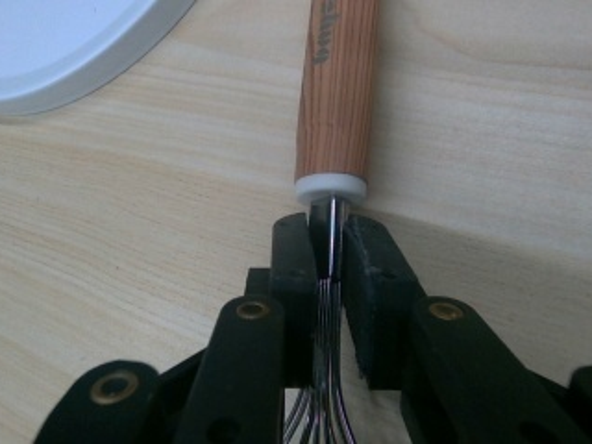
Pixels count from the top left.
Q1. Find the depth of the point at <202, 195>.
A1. About 13.7 centimeters from the camera.

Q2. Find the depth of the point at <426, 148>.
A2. About 11.4 centimeters from the camera.

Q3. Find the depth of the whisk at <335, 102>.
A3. About 8.9 centimeters from the camera.

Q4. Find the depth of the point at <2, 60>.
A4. About 17.6 centimeters from the camera.

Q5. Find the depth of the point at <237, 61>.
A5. About 14.3 centimeters from the camera.

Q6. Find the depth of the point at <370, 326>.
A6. About 7.2 centimeters from the camera.

